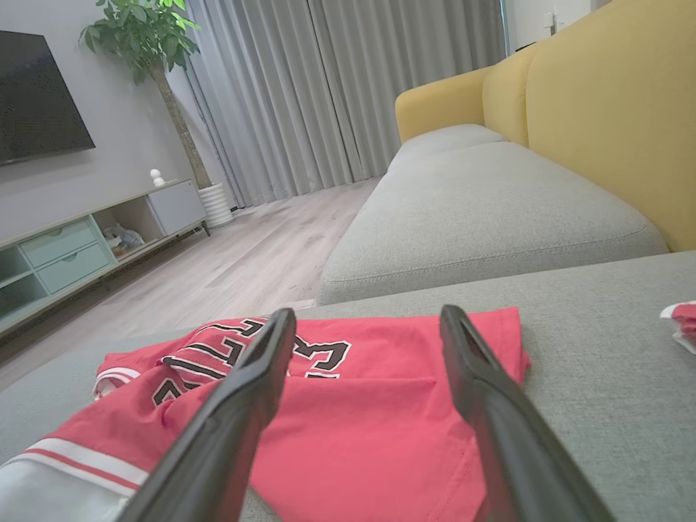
(1) the camera and the jersey seen at (370, 412) more than 0.4 ft apart?
Solution: yes
(2) How far off is the point at (175, 208) from whoever took this picture?
Solution: roughly 8.9 ft
(3) please estimate depth for the point at (637, 477)
Solution: roughly 0.5 ft
(4) what depth is the point at (552, 276) at
Solution: roughly 1.2 ft
